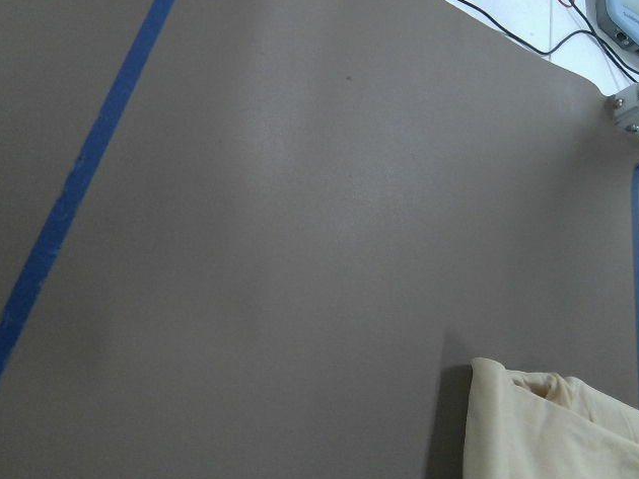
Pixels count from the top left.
At what distance from the camera does the surface at (244, 43) appear, in cm?
Answer:
Its depth is about 28.6 cm.
Looking at this photo, what's the depth of the surface at (82, 69), in cm?
Answer:
It's roughly 24.1 cm from the lens.
How far off is the surface at (72, 239) from whoever took this picture, in cm?
Answer:
21.7 cm or so.
Check which of the surface at (96, 15) and the surface at (536, 191) is farther from the camera.
Answer:
The surface at (536, 191), it's more distant.
Please report the distance between the lens and the surface at (299, 410). Use cm.
Answer:
23.8 cm from the camera.
